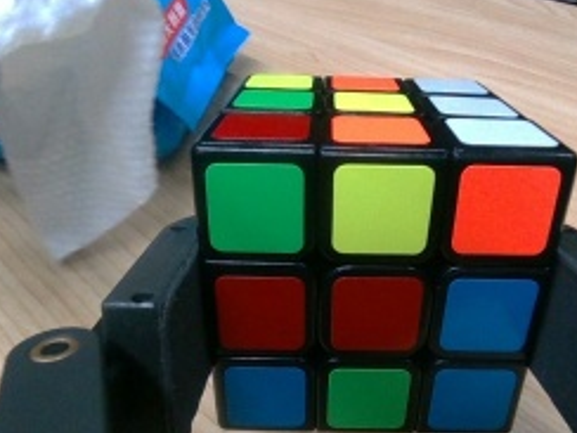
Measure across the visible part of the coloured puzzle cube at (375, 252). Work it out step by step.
Actual size ≈ 5.1 cm
Edge pixels: (203, 251), (553, 255)
Size in pixels = √((553 - 203)² + (255 - 251)²) = 350 px
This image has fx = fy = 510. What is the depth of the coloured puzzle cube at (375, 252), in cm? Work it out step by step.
Distance from the camera = focal length × actual size / size in pixels = 510 × 5.1 / 350 = 7.4 cm
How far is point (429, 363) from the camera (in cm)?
8.4
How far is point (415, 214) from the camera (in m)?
0.07
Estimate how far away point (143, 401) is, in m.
0.06
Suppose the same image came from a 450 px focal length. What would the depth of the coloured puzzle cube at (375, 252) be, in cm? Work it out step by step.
Distance from the camera = focal length × actual size / size in pixels = 450 × 5.1 / 350 = 6.6 cm
